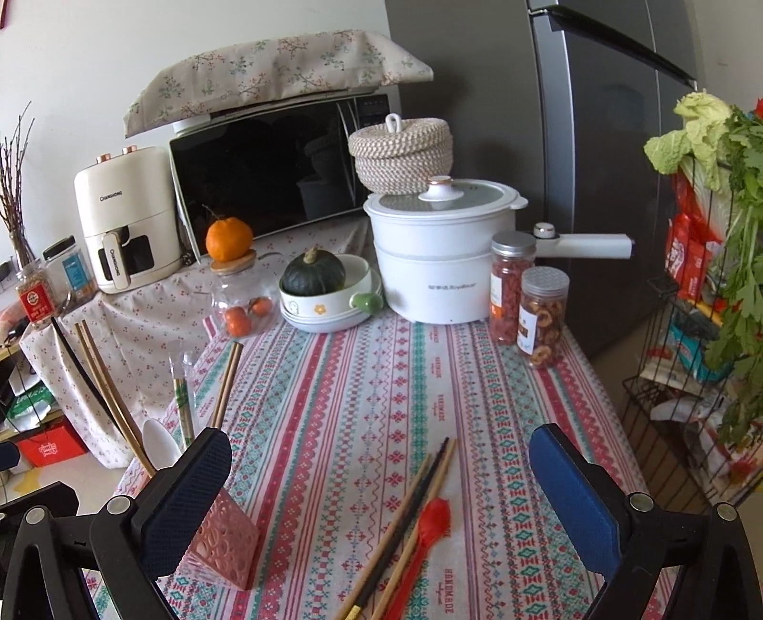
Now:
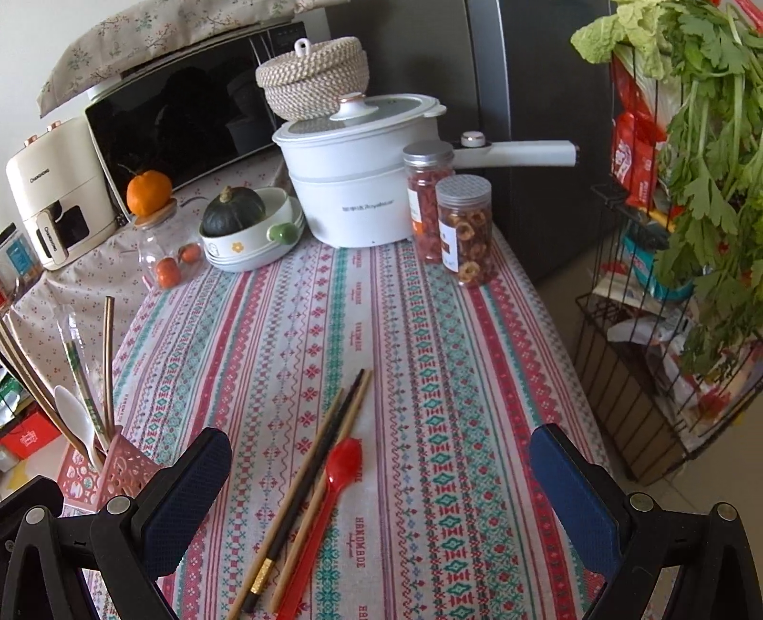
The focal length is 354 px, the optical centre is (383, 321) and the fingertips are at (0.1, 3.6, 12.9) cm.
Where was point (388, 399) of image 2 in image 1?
[472, 466]
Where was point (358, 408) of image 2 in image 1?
[445, 473]
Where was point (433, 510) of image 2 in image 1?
[515, 561]
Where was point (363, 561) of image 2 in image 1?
[451, 607]
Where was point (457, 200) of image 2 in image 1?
[540, 290]
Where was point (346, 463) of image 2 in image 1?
[436, 521]
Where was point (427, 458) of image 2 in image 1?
[509, 517]
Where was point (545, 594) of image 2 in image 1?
out of view
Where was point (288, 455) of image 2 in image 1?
[377, 511]
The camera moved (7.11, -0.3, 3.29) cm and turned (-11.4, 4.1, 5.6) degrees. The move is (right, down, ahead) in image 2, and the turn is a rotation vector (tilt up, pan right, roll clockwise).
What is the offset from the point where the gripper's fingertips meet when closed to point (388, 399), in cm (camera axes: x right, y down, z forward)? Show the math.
In image 1: (472, 466)
Lens distortion: too large to triangulate
Estimated depth ~ 32.0 cm
Right of the camera ~ 0.5 cm
Down from the camera ~ 7.3 cm
Offset = (right, down, depth) - fingertips = (0.5, 7.3, 32.0) - (0.1, 3.6, 12.9) = (0.4, 3.7, 19.1) cm
Between the fingers? no
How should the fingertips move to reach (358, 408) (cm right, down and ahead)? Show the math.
In image 1: (445, 473)
Lens distortion: too large to triangulate
Estimated depth ~ 31.8 cm
Right of the camera ~ -2.3 cm
Down from the camera ~ 8.1 cm
Offset = (right, down, depth) - fingertips = (-2.3, 8.1, 31.8) - (0.1, 3.6, 12.9) = (-2.4, 4.5, 18.9) cm
Between the fingers? no
